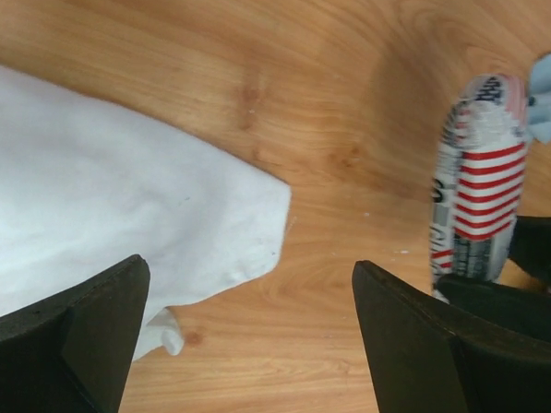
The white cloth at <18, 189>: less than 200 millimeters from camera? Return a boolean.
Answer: True
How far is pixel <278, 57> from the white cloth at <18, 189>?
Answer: Taking depth into account, pixel <278, 57> and the white cloth at <18, 189> are 150 millimeters apart.
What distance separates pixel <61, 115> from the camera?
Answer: Relative to the camera, pixel <61, 115> sits at a depth of 167 millimeters.
